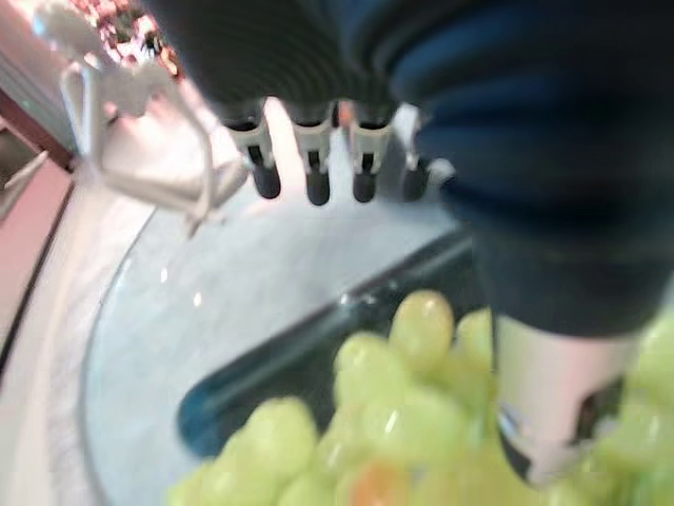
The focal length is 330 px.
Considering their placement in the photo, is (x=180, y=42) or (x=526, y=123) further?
(x=180, y=42)

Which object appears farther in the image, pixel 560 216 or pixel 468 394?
pixel 468 394

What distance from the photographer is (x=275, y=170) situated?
162 millimetres

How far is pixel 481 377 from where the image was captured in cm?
10.6

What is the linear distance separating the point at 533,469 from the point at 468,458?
0.061 ft

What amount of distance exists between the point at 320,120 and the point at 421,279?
171 millimetres

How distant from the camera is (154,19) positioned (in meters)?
0.068

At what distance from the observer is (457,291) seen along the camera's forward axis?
0.816ft

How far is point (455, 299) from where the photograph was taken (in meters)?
0.247

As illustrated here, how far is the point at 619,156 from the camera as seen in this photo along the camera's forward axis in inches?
1.62

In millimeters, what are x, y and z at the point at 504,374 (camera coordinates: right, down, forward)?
(34, 22, 70)

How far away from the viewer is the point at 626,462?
92mm

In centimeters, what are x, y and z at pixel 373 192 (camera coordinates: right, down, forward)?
(1.6, -4.3, 17.7)

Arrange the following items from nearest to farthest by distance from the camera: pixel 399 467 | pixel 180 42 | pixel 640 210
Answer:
pixel 640 210 → pixel 180 42 → pixel 399 467

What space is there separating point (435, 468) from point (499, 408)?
0.103ft

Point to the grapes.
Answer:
[401,422]

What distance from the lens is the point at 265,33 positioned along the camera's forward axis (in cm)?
6.7

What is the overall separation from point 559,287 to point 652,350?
7.9 cm
